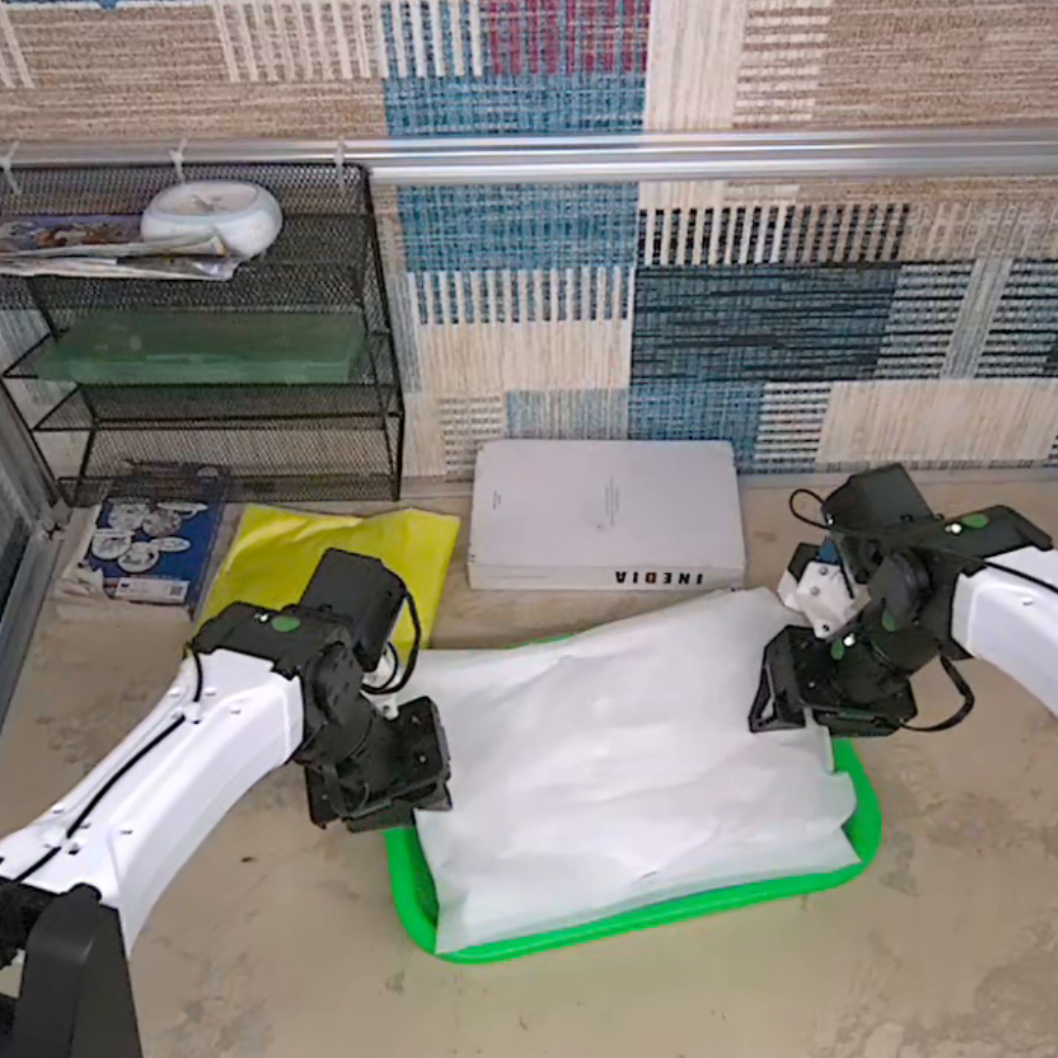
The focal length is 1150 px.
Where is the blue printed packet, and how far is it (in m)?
(151, 552), 1.139 m
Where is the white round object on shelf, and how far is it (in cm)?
(244, 218), 90.1 cm
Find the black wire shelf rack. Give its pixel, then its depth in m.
(203, 331), 1.087 m
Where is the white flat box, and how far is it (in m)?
(553, 514), 1.154 m
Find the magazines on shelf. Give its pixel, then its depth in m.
(85, 241), 0.944 m
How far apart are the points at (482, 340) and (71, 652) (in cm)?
49.9
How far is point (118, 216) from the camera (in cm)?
95.7
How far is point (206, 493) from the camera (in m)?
1.20
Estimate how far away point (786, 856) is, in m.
0.85
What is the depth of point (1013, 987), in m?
0.89
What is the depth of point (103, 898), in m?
0.47
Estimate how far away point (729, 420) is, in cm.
121.2
